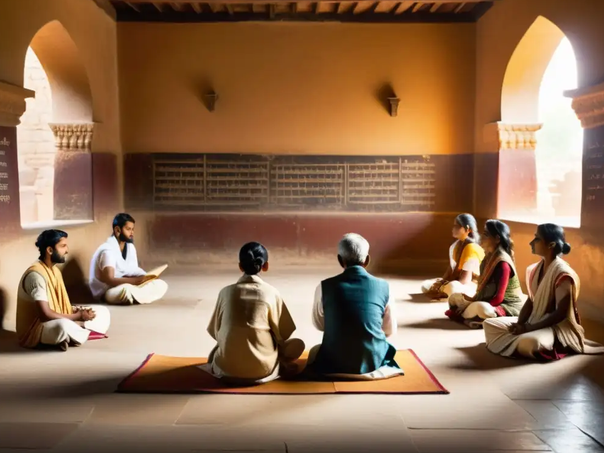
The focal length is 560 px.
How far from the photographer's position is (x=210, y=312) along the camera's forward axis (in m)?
5.88

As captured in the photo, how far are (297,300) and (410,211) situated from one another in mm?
3157

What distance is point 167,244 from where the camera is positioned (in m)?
8.92

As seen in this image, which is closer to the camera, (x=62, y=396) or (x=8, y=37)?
(x=62, y=396)

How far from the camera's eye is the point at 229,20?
8.73 meters

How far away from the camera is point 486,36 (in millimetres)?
8313

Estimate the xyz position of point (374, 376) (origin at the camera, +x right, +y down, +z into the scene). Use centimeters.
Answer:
(47, 96, 363)

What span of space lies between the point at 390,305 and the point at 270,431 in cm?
115

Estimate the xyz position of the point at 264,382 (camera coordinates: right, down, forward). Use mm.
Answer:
(-241, 997, 3590)

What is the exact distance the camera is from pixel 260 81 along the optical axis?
8.83 m

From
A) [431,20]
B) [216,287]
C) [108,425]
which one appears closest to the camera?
[108,425]

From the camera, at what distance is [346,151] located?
8.91 meters

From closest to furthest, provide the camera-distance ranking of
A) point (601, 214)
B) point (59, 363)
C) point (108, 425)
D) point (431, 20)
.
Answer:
point (108, 425)
point (59, 363)
point (601, 214)
point (431, 20)

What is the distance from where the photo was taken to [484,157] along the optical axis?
27.5 feet

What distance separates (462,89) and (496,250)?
15.3ft

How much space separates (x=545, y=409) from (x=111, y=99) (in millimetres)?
7456

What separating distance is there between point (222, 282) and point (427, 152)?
383 centimetres

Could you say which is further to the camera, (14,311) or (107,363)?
(14,311)

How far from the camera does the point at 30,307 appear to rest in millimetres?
4400

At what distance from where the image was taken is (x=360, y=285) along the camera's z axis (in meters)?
3.48

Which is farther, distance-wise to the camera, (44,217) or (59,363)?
(44,217)

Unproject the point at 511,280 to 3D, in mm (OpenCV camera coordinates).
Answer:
(1852, 474, 4975)

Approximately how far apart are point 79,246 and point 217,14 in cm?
410
